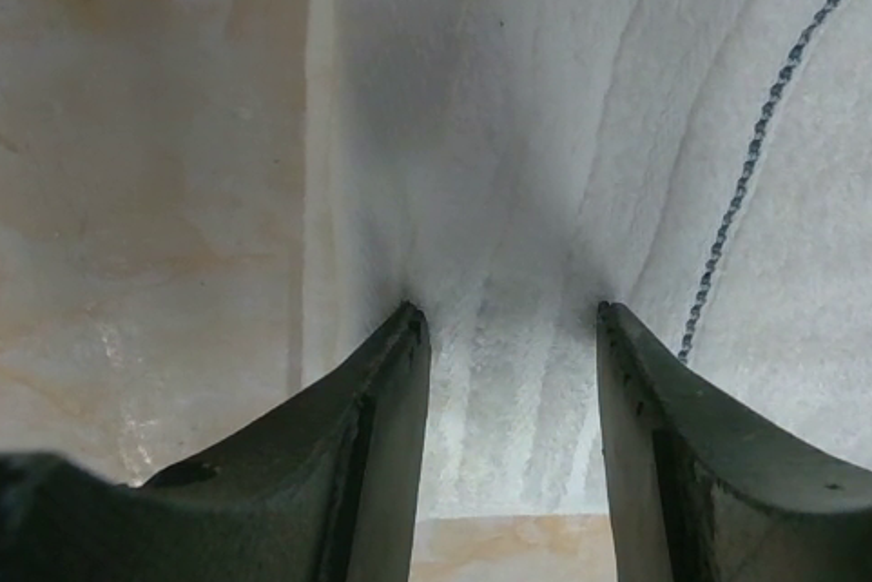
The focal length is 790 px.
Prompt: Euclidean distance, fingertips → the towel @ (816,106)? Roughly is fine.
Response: about 7 centimeters

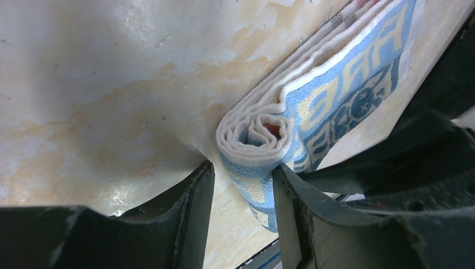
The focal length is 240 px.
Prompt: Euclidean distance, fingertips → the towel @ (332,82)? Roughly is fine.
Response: about 8 centimeters

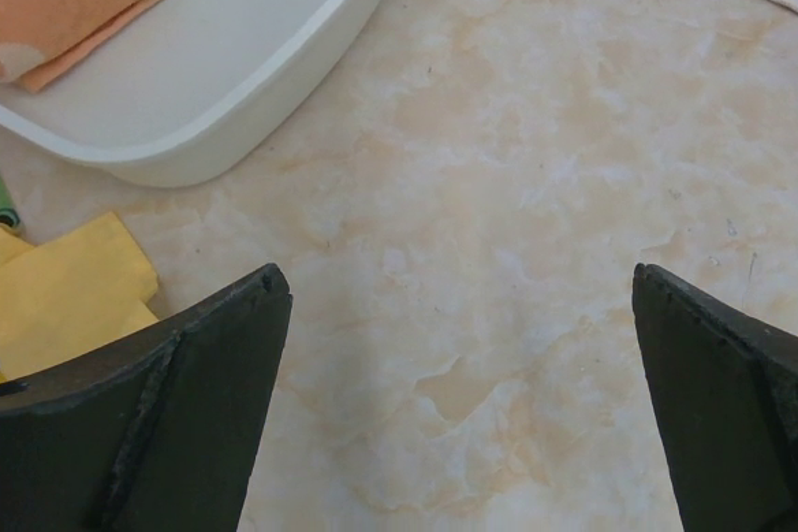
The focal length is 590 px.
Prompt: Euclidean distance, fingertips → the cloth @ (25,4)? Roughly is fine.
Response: about 35 centimeters

